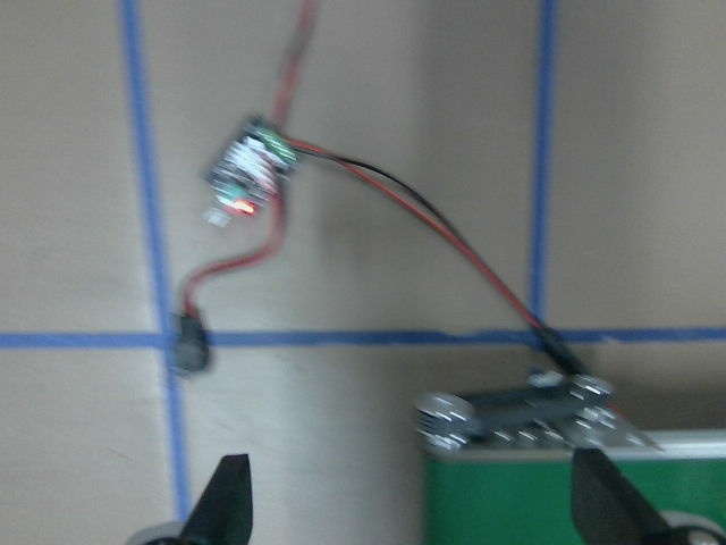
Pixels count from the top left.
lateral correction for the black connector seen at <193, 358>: left
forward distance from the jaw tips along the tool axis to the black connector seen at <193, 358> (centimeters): 16.1
